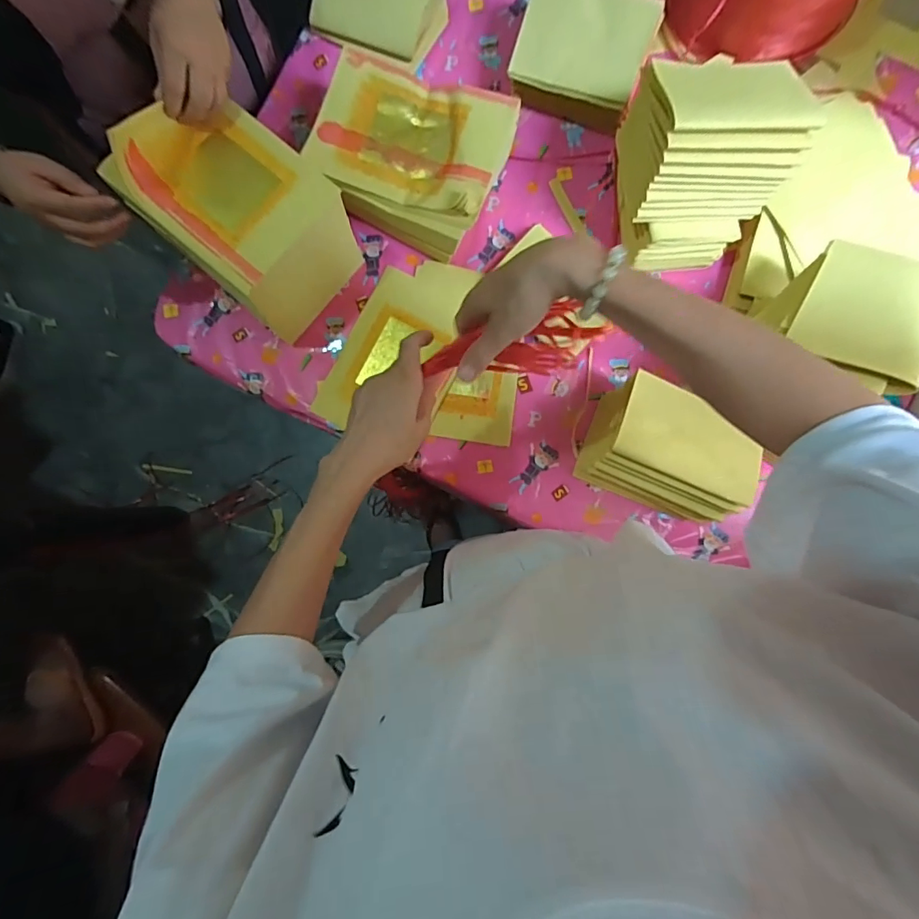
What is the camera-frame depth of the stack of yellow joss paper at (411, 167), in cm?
62.7
